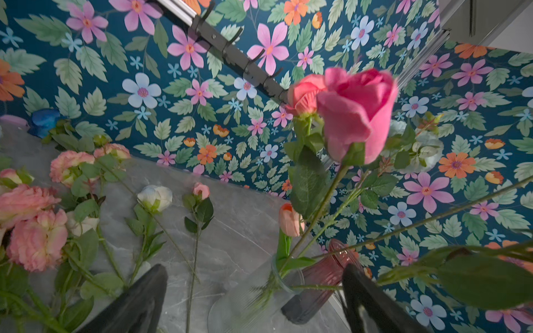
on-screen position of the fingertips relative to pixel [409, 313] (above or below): above
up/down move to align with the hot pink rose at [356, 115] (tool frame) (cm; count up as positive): 6.5
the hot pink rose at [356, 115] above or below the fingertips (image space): above
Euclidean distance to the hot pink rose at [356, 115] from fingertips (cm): 9.8
